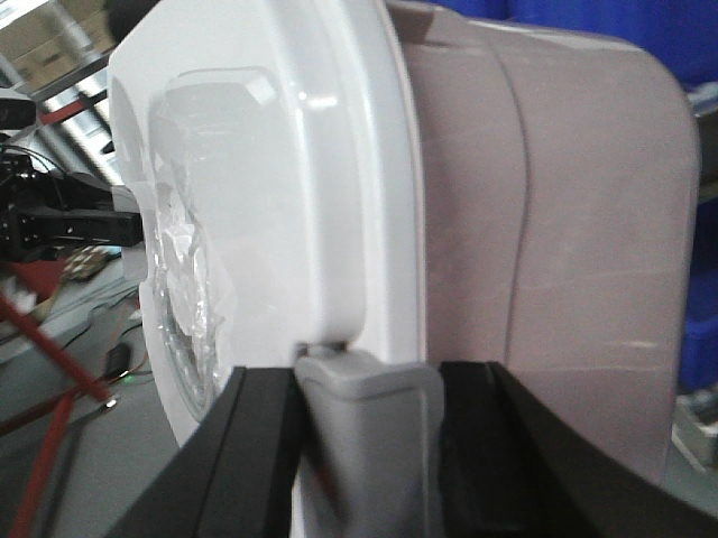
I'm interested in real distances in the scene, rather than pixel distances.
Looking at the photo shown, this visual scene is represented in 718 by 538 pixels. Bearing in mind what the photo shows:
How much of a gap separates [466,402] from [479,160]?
5.8 cm

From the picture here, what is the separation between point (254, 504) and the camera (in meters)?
0.071

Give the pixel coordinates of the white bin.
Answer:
[560,224]

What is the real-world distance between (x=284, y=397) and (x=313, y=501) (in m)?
0.027

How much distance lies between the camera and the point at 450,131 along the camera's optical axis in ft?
0.417

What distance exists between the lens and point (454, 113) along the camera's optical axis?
12.7cm

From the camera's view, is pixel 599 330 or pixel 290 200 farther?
pixel 599 330

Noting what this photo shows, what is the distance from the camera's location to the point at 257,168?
0.124 meters

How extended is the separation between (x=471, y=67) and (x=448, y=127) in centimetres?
1.7

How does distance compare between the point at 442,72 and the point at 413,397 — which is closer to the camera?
the point at 413,397

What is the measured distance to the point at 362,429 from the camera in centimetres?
9.1

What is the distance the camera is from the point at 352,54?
110mm

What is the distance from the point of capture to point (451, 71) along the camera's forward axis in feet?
0.423

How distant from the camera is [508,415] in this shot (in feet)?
0.311

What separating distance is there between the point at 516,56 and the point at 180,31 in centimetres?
11.1

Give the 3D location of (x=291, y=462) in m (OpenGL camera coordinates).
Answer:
(-0.011, -0.035, -0.091)

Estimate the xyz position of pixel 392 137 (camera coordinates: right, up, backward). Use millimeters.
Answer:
(6, 22, -108)

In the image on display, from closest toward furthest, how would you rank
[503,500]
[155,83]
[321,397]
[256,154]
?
1. [503,500]
2. [321,397]
3. [256,154]
4. [155,83]
